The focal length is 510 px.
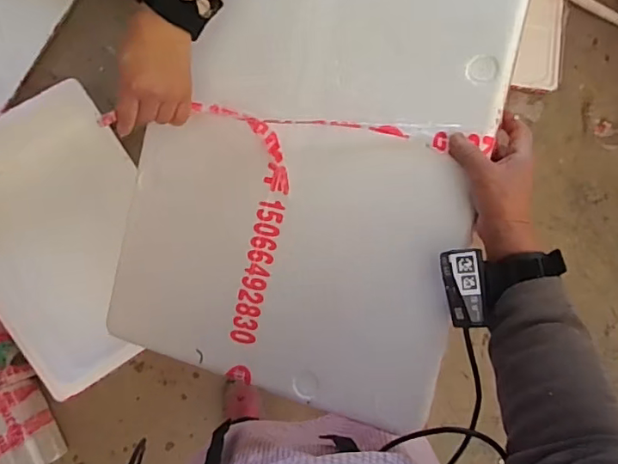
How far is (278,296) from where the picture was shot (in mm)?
567

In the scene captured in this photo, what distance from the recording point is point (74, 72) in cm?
137.0

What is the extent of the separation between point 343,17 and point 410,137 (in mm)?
155

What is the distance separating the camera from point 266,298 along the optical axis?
56.9 centimetres

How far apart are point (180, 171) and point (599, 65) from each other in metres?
1.425

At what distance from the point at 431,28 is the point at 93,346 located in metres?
1.126

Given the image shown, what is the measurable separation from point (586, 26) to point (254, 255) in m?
1.440

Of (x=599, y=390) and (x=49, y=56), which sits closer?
(x=599, y=390)

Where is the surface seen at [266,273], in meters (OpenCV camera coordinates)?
(-0.048, 0.047, 0.574)

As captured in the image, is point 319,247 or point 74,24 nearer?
point 319,247

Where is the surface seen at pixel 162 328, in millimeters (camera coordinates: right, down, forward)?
(-177, 117, 611)

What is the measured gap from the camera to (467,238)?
0.514 meters

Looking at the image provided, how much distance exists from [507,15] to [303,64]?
0.693ft

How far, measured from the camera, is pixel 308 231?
56.6 centimetres

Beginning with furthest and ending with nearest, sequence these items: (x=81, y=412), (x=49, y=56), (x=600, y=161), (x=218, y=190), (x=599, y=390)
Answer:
(x=600, y=161) > (x=49, y=56) > (x=81, y=412) > (x=218, y=190) > (x=599, y=390)

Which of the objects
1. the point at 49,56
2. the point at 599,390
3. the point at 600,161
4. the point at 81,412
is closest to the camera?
the point at 599,390

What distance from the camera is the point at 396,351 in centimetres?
52.8

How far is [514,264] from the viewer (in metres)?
0.448

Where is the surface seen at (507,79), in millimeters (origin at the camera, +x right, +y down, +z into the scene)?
(193, -148, 513)

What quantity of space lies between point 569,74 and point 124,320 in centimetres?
143.2

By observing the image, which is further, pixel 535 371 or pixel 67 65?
pixel 67 65

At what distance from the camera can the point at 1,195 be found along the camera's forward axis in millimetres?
1178

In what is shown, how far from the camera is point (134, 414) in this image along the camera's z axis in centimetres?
122.7
